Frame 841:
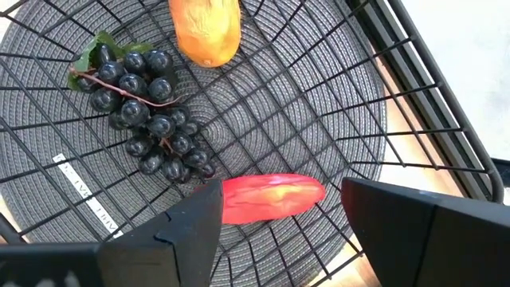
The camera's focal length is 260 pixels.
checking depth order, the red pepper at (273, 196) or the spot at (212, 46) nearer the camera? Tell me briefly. The spot at (212, 46) is in front.
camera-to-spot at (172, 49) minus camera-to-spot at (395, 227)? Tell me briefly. Close to 0.167m.
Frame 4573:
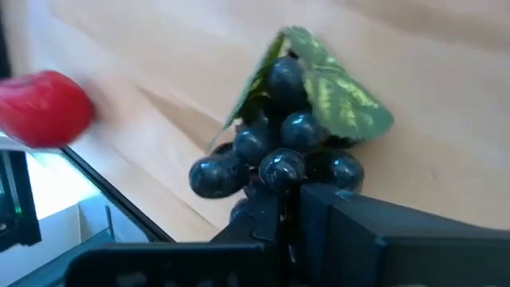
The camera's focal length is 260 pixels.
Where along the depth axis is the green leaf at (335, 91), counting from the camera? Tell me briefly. That's 0.107m.
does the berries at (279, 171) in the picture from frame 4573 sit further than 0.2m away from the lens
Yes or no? no
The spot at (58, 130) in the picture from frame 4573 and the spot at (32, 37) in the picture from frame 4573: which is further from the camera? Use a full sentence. I think the spot at (32, 37) in the picture from frame 4573.
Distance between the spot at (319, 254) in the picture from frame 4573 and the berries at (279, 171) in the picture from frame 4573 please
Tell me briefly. Best guess: 0.033m.
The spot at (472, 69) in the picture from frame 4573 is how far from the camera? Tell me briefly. About 0.096m.
